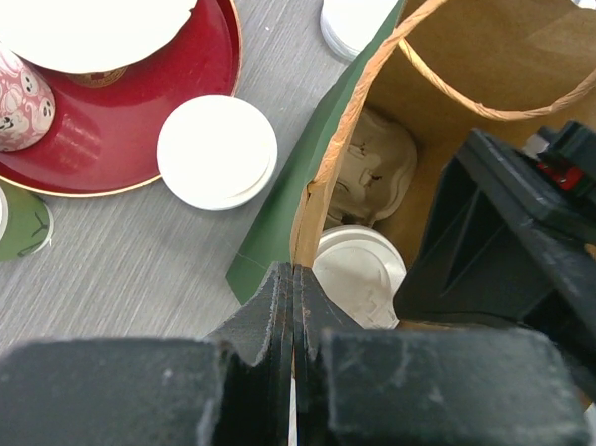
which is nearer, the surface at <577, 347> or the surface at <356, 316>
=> the surface at <577, 347>
